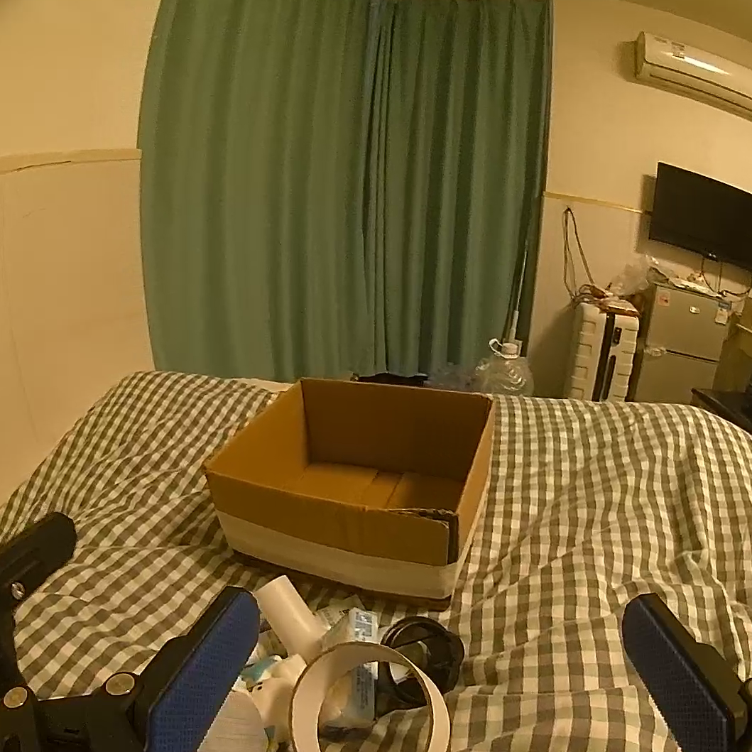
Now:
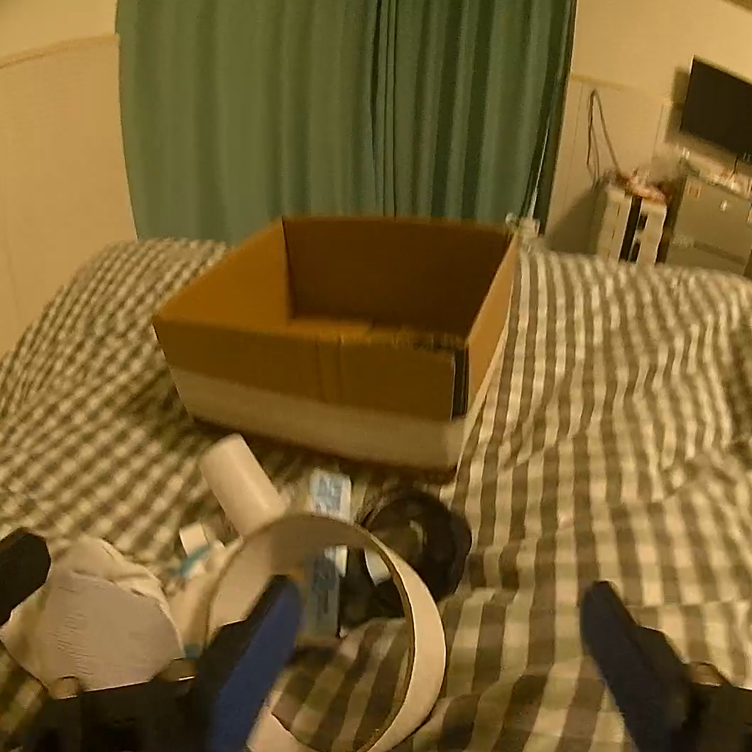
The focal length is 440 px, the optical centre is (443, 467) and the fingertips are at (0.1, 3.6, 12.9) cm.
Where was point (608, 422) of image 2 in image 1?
[569, 556]
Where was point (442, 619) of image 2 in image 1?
[447, 708]
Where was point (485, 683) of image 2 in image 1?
[475, 743]
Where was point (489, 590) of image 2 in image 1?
[477, 686]
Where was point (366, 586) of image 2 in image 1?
[389, 686]
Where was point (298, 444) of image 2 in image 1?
[325, 579]
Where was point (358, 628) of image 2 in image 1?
[385, 716]
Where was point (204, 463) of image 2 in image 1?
[257, 595]
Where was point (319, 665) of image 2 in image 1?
[360, 739]
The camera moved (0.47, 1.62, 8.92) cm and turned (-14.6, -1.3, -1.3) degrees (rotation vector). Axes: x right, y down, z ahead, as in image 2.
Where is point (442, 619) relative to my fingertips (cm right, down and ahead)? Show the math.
Same point in image 1: (447, 708)
Lens distortion: too large to triangulate
Depth ≈ 17.1 cm
Right of the camera ≈ 0.0 cm
Down from the camera ≈ 6.2 cm
From the fingertips = (right, down, depth) - fingertips = (0.0, 6.2, 17.1) - (0.1, 3.6, 12.9) = (-0.1, 2.6, 4.2) cm
Between the fingers? no
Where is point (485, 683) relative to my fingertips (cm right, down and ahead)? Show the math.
Same point in image 1: (475, 743)
Lens distortion: too large to triangulate
Depth ≈ 13.8 cm
Right of the camera ≈ 1.4 cm
Down from the camera ≈ 7.5 cm
From the fingertips = (right, down, depth) - fingertips = (1.4, 7.5, 13.8) - (0.1, 3.6, 12.9) = (1.3, 3.9, 0.9) cm
Between the fingers? no
